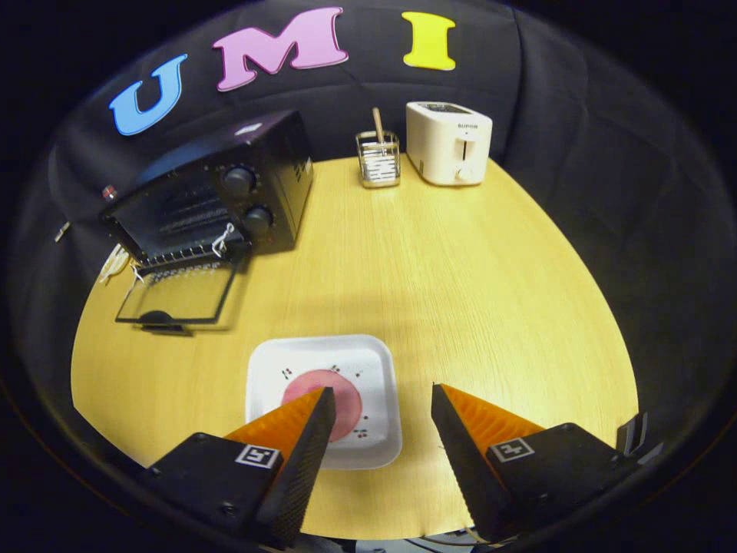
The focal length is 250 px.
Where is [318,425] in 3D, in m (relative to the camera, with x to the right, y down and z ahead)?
(-0.026, 0.083, 0.102)

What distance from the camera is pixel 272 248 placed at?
342 mm

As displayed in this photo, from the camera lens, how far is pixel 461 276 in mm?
296

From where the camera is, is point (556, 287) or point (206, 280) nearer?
point (556, 287)

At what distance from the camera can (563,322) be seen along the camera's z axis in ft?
0.775

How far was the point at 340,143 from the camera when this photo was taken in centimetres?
63.2

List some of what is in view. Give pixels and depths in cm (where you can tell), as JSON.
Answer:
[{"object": "pink food", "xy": [348, 399], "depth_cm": 21.7}, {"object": "toaster oven", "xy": [214, 200]}, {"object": "white plate", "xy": [375, 361], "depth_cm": 24.1}, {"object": "desk", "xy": [437, 269], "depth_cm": 30.7}]

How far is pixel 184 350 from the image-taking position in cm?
26.9

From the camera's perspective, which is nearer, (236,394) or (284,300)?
(236,394)

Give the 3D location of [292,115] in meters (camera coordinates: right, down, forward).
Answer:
(-0.128, -0.302, 0.316)

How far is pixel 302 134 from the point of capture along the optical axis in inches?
14.81

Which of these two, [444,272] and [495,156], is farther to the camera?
[495,156]

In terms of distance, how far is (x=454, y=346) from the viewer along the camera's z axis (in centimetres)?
24.2

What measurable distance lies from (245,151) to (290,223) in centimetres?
13.1

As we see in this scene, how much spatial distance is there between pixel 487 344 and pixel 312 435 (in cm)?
21.3

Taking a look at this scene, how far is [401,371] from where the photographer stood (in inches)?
9.18

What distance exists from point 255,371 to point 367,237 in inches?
9.83

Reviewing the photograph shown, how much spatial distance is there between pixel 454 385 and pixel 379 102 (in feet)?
2.470
